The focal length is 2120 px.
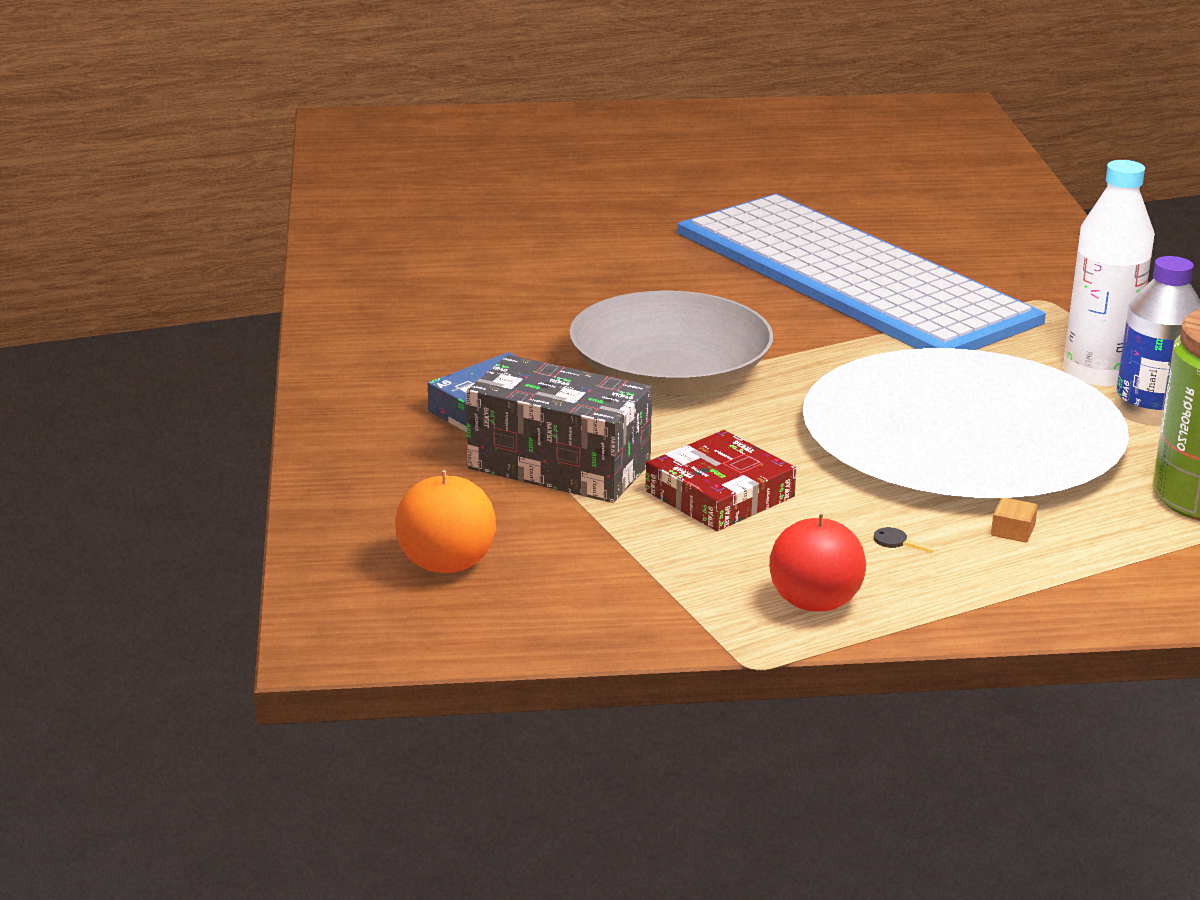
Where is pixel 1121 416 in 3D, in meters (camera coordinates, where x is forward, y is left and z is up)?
(1.713, -0.421, 0.027)

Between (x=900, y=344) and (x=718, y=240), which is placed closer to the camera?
(x=900, y=344)

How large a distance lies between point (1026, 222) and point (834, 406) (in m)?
0.493

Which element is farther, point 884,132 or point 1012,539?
point 884,132

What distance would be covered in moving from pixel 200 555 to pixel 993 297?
158.7 centimetres

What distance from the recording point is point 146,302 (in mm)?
3825

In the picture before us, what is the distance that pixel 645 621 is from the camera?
1.473 metres

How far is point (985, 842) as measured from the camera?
2589 millimetres

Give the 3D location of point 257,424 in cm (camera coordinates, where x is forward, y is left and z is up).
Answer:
(352.8, 56.9, 4.2)

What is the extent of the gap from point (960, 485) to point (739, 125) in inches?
33.30

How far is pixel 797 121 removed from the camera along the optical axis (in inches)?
93.59

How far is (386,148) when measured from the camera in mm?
2287

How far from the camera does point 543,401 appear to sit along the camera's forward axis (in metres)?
1.611

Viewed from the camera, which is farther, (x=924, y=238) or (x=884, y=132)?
(x=884, y=132)

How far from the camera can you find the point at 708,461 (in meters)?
1.619

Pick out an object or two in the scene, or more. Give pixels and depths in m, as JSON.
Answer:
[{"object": "block", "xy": [1014, 519], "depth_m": 1.565}, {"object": "keyboard", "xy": [862, 275], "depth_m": 1.958}]

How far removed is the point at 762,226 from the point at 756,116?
0.367 metres

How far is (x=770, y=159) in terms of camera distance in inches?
89.39
